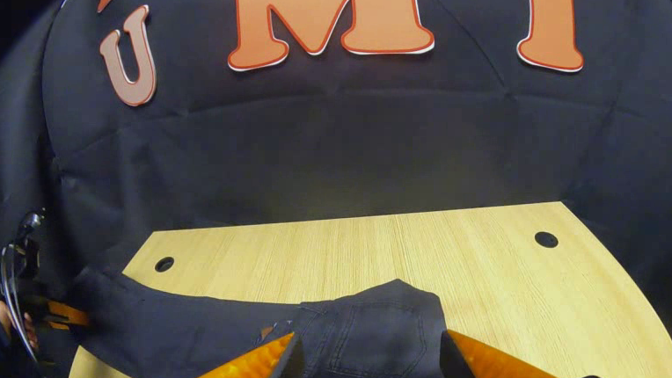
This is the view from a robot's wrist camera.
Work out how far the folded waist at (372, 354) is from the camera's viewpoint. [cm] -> It's roughly 29.2 centimetres from the lens.
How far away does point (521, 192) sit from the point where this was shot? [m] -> I'd estimate 0.575 metres.
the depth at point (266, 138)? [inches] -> Around 21.5 inches.
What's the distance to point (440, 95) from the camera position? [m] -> Roughly 0.461 metres from the viewpoint.
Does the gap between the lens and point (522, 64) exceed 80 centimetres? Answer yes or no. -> No
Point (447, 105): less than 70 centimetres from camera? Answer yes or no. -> Yes
